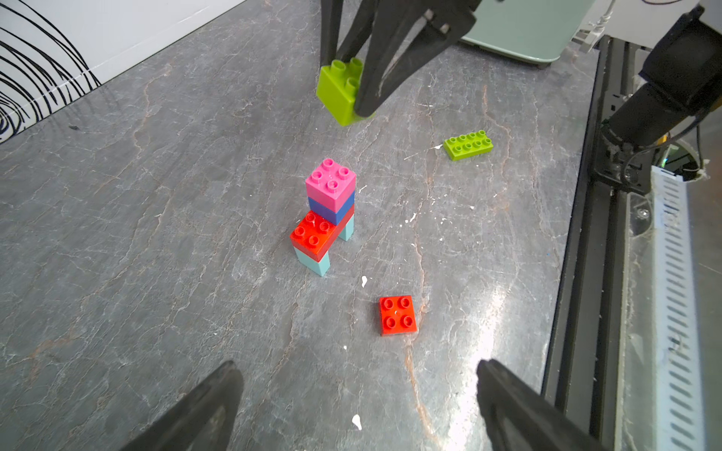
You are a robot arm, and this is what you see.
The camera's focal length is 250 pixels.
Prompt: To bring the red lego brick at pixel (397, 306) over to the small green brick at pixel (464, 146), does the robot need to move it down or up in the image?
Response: up

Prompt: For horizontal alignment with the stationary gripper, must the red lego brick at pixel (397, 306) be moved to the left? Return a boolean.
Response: true

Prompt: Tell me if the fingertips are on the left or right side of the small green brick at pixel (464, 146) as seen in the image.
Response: left

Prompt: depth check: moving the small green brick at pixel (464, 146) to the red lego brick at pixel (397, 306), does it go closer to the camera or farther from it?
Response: closer

